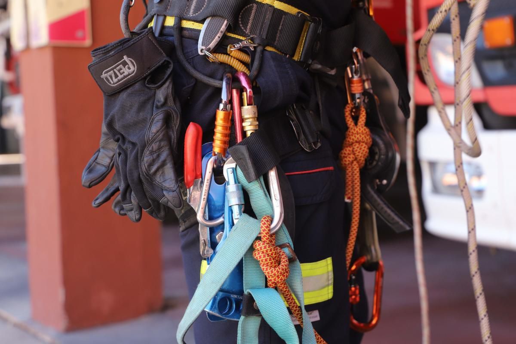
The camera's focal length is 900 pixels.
(1) Give me the range from the camera to the orange rope at pixel column 353, row 168. Give it in centimeters.
Solution: around 127 centimeters
(2) Tell me: the orange carabiner at pixel column 374, row 298 or the silver carabiner at pixel column 206, row 196, which is nearer the camera?
Solution: the silver carabiner
(3) What's the biggest dimension of the orange carabiner at pixel column 374, row 298? Give it in centimeters.
Solution: around 11 centimeters
